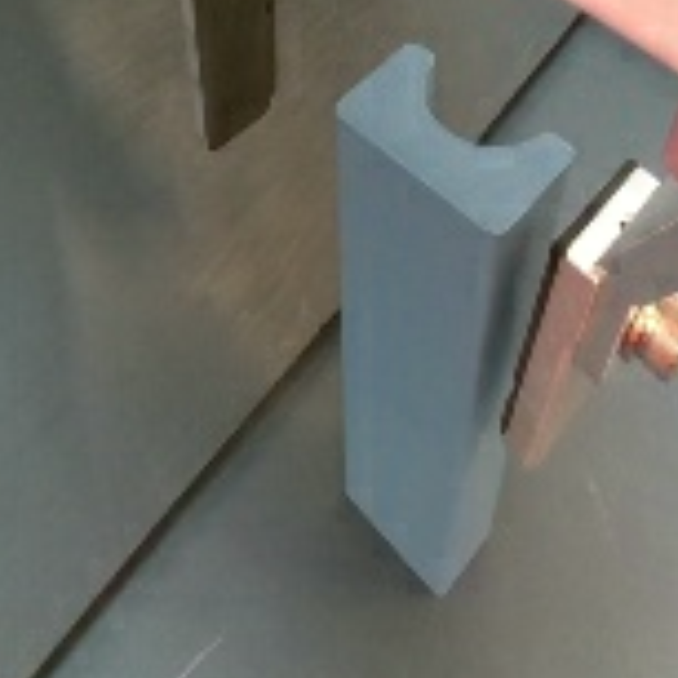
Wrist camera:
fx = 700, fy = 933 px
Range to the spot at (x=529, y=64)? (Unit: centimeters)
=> 29.2 centimeters
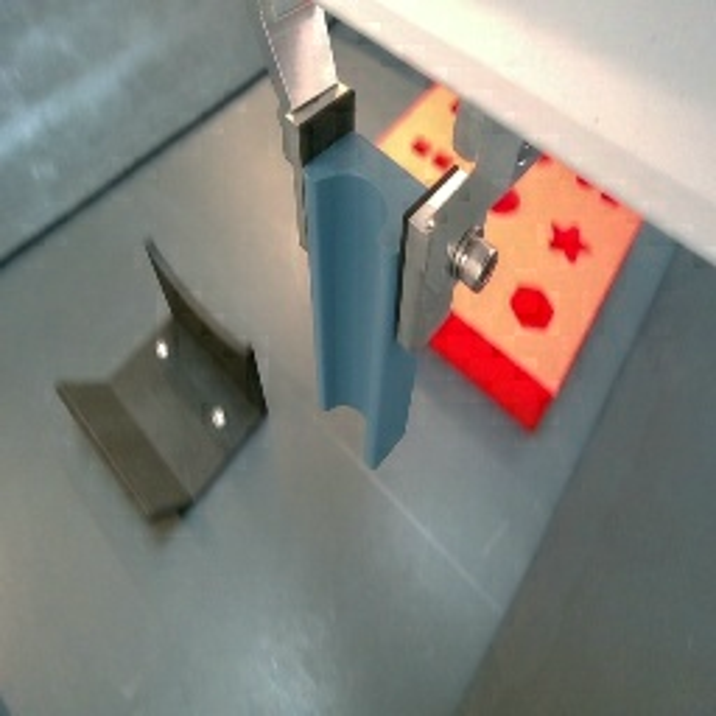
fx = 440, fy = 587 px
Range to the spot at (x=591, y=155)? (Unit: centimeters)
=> 6.7 centimeters
